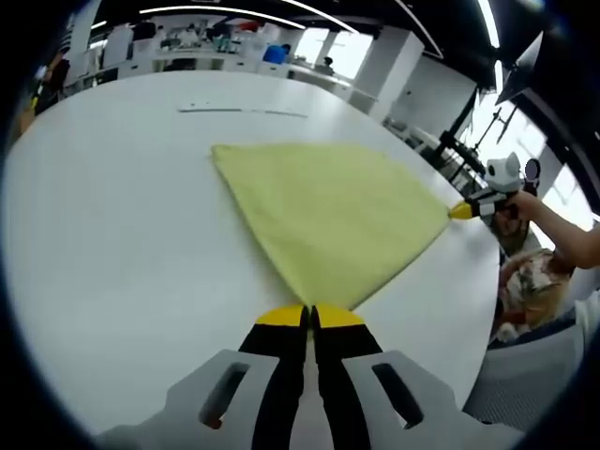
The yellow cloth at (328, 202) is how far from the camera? Around 8.4 inches.
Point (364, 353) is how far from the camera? Around 2.6 inches.
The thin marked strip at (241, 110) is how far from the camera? Around 13.2 inches.
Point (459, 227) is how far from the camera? Around 13.2 inches.
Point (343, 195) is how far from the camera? Around 9.1 inches.
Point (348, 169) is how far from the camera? Around 11.1 inches.
